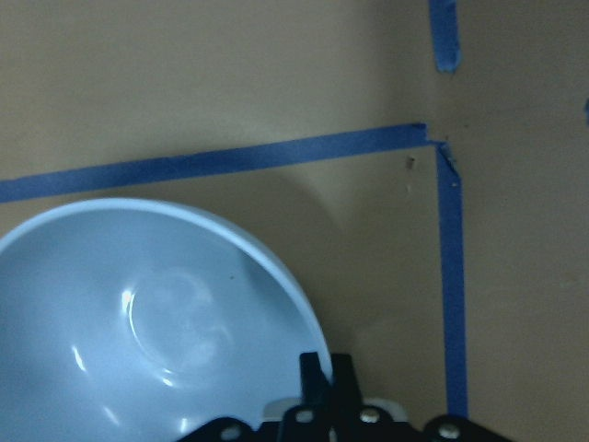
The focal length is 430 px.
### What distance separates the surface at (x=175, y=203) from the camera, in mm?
186

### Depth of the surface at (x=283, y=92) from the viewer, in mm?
176

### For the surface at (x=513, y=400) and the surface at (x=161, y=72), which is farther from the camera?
surface at (x=513, y=400)

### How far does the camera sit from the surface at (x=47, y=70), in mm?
177

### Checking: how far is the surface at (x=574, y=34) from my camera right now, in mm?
166

